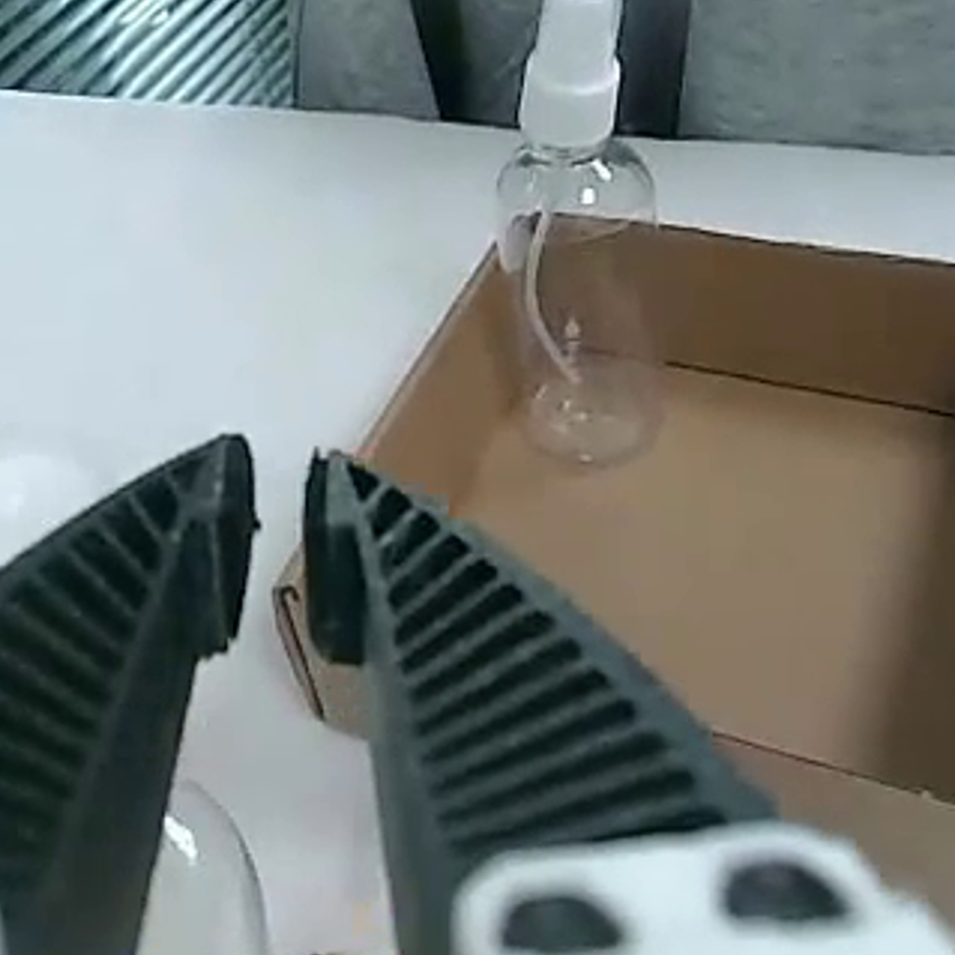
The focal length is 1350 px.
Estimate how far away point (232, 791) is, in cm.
37.3
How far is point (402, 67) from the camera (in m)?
0.647
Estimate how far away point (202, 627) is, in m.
0.122
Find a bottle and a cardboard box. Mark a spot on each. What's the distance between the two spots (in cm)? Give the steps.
Bottle: pixel (576, 187), depth ≈ 37.8 cm
Cardboard box: pixel (827, 555), depth ≈ 40.8 cm
Difference in the image plane ≈ 13.6 cm
Depth difference = 40.8 - 37.8 = 3.0 cm
Straight-line distance = sqrt(difference in the image plane^2 + depth difference^2) = sqrt(13.6^2 + 3.0^2) = 13.9 cm
